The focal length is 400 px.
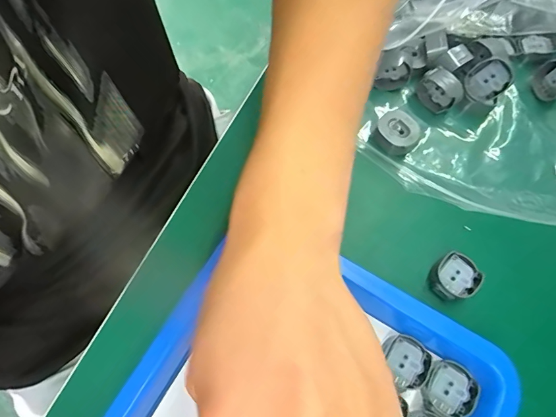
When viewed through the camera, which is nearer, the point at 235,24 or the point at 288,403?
the point at 288,403

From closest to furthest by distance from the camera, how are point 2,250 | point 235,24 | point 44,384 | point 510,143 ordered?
point 2,250, point 510,143, point 44,384, point 235,24

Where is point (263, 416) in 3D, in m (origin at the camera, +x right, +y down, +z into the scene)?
(-0.005, 0.068, 0.135)

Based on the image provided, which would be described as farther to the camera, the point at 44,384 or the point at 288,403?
the point at 44,384

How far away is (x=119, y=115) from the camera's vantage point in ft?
0.853

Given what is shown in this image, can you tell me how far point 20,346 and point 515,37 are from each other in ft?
1.507

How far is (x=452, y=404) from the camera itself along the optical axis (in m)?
0.225

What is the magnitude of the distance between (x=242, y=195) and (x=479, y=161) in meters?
0.186

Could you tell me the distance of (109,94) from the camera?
24.7cm

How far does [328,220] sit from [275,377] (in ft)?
0.232

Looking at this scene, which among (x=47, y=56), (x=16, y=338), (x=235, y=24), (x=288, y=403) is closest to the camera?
(x=288, y=403)

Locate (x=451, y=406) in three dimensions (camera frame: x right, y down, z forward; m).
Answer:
(0.092, 0.105, 0.225)

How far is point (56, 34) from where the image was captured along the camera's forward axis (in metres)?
0.213

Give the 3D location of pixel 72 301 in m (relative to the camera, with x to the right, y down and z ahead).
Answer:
(-0.181, 0.081, 0.350)

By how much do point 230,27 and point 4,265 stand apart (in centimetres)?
106.6

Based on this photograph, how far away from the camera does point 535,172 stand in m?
0.281

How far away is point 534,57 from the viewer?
30.3 cm

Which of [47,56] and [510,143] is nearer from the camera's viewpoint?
[47,56]

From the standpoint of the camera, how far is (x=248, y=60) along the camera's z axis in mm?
1165

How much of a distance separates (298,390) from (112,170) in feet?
0.682

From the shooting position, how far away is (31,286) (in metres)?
0.335

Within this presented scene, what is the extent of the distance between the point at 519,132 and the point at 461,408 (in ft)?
0.615

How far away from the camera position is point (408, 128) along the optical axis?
27.4 cm
